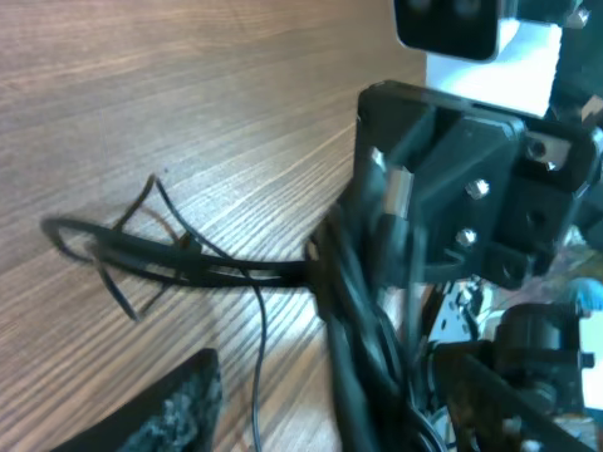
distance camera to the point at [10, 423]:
8.0in
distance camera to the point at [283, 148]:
15.0in
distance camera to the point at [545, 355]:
11.6in
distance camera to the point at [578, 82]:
7.2in
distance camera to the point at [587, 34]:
6.7in
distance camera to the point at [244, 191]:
13.2in
